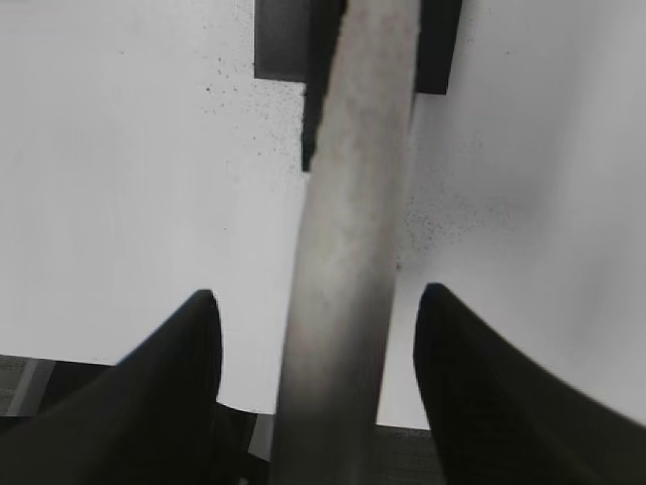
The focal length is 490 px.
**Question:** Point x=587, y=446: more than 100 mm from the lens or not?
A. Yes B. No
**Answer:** B

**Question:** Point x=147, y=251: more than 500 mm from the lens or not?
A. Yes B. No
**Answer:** B

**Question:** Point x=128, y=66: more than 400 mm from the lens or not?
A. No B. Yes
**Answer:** A

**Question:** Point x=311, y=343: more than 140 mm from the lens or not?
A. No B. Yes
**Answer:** A

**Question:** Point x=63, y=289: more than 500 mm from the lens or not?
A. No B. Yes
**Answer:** A

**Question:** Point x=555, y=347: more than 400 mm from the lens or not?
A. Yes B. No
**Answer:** B

